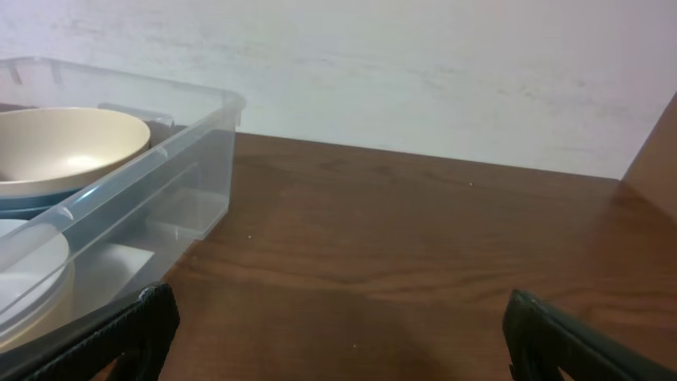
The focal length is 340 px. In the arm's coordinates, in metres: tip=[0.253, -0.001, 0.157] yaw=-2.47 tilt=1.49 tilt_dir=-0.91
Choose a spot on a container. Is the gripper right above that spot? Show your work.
Container: at (130, 222)
Where the gripper would land: below the picture
Error right in the picture ≈ -0.140 m
Error up in the picture ≈ 0.132 m
Picture right, in the arm's axes = (cos(yaw), sin(yaw)) = (cos(-2.47), sin(-2.47)) = (-0.783, -0.622)
Picture up, in the arm's axes = (-sin(yaw), cos(yaw)) = (0.622, -0.783)
Move = error right × picture right + error up × picture up = -0.140 × (-0.783, -0.622) + 0.132 × (0.622, -0.783) = (0.192, -0.016) m
Goal = tip + move = (0.253, -0.001) + (0.192, -0.016) = (0.445, -0.017) m
Distance to move = √(0.192² + (-0.016)²) = 0.193 m
Lined up (within 0.02 m)? 0.193 ≥ 0.02, so no
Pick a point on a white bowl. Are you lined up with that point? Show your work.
White bowl: at (65, 144)
Where the gripper would land: below the picture
Error right in the picture ≈ -0.297 m
Error up in the picture ≈ 0.286 m
Picture right, in the arm's axes = (cos(yaw), sin(yaw)) = (cos(-2.47), sin(-2.47)) = (-0.783, -0.622)
Picture up, in the arm's axes = (-sin(yaw), cos(yaw)) = (0.622, -0.783)
Move = error right × picture right + error up × picture up = -0.297 × (-0.783, -0.622) + 0.286 × (0.622, -0.783) = (0.410, -0.039) m
Goal = tip + move = (0.253, -0.001) + (0.410, -0.039) = (0.663, -0.040) m
Distance to move = √(0.410² + (-0.039)²) = 0.412 m
Lined up (within 0.02 m)? 0.412 ≥ 0.02, so no
